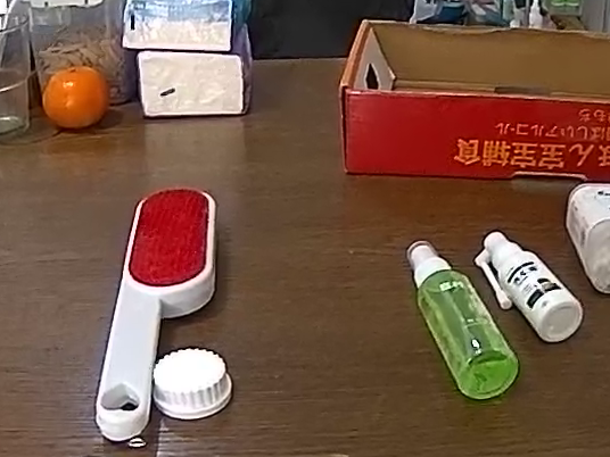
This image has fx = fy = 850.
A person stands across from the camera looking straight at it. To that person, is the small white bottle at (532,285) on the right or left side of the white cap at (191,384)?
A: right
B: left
B
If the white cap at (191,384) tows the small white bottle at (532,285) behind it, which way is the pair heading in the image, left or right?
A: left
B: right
A
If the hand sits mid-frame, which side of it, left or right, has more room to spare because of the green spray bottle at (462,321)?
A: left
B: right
A
